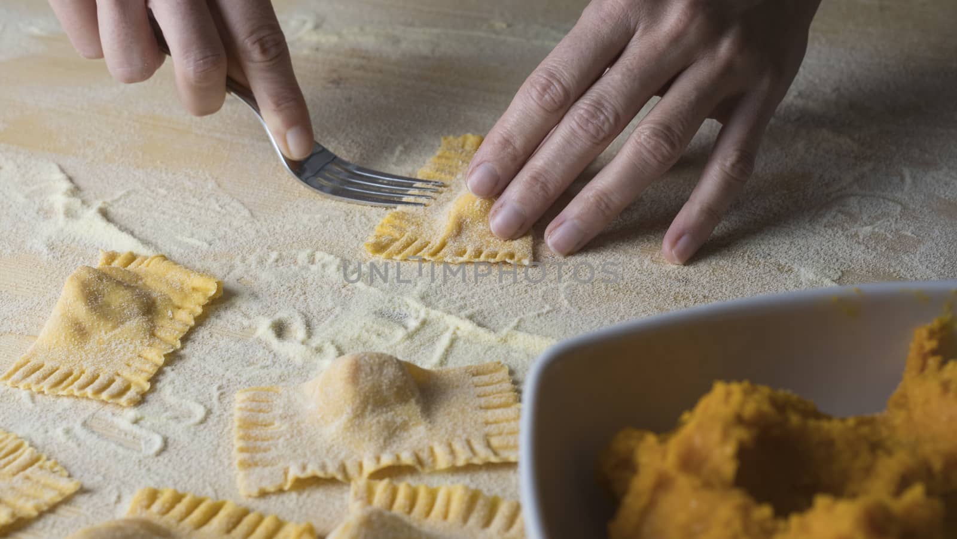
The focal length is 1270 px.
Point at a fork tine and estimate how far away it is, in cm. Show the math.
Location: (368, 190)
Opposite edges: (316, 175), (430, 199)
Size in the image = sqrt((430 - 316)^2 + (199 - 175)^2) = 116 px
Actual size ≈ 4.1 cm
Depth = focal length * actual size / size in the image = 1270 * 4.1 / 116 = 44.9 cm
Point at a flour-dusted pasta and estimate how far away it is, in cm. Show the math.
Location: (374, 422)
Opposite edges: (237, 439), (518, 405)
Size in the image = sqrt((518 - 237)^2 + (439 - 405)^2) = 283 px
Actual size ≈ 7.9 cm
Depth = focal length * actual size / size in the image = 1270 * 7.9 / 283 = 35.5 cm
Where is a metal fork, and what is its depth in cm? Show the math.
Location: (333, 166)
Opposite edges: (149, 19), (425, 203)
Size in the image = sqrt((425 - 149)^2 + (203 - 19)^2) = 332 px
Actual size ≈ 11.7 cm
Depth = focal length * actual size / size in the image = 1270 * 11.7 / 332 = 44.8 cm
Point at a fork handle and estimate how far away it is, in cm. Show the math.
Location: (238, 94)
Opposite edges: (148, 15), (299, 161)
Size in the image = sqrt((299 - 148)^2 + (161 - 15)^2) = 210 px
Actual size ≈ 7.5 cm
Depth = focal length * actual size / size in the image = 1270 * 7.5 / 210 = 45.4 cm
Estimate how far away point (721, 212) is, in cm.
42.2
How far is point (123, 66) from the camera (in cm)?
45.1
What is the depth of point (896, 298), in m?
0.335
